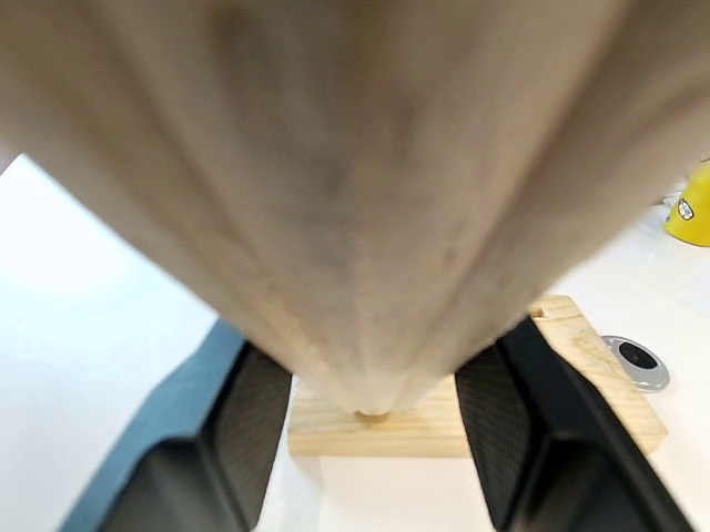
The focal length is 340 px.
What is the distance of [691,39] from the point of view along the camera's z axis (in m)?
0.037

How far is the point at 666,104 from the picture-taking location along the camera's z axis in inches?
1.62

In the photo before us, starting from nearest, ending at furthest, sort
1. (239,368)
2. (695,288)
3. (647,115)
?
(647,115) < (239,368) < (695,288)

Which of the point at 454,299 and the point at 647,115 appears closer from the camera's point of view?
the point at 647,115

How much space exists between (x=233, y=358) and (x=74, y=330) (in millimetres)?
280

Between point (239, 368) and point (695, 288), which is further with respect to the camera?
point (695, 288)

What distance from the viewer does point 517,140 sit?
0.046 metres

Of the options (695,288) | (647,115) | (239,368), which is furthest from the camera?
(695,288)

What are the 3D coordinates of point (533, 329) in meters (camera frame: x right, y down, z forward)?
(0.035, 0.010, 0.069)

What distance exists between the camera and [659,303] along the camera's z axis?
338 mm

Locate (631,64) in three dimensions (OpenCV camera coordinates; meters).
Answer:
(0.031, -0.025, 0.039)

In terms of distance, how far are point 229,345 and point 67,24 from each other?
5.3 cm

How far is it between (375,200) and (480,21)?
0.94 inches

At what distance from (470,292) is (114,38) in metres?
0.064

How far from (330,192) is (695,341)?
0.398m

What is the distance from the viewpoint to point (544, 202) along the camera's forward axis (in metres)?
0.050

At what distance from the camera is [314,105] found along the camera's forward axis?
0.139 feet

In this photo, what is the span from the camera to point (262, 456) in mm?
73

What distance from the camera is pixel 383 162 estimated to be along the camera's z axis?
0.154 ft

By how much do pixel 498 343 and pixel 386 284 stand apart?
2.7cm

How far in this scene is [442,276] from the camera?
61mm

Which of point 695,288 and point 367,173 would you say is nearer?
point 367,173

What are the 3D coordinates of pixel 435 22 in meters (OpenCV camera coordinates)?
(0.008, -0.028, 0.037)
